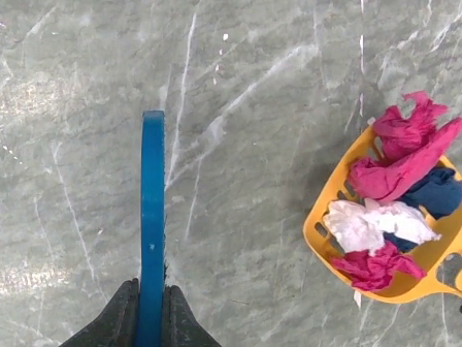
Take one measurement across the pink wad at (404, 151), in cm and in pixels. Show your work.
Actual span ≈ 4.2 cm
Edges: (374, 130), (430, 170)
Span in the image = √((430 - 374)² + (170 - 130)²) = 69 px
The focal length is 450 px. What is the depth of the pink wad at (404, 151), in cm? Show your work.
Depth = focal length · actual span / span in the image = 450 · 4.2 / 69 = 27.4 cm
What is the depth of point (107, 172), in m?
0.307
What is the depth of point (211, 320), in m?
0.352
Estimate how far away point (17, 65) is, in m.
0.279
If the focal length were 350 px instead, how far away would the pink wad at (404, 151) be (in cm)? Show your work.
Depth = focal length · actual span / span in the image = 350 · 4.2 / 69 = 21.3 cm
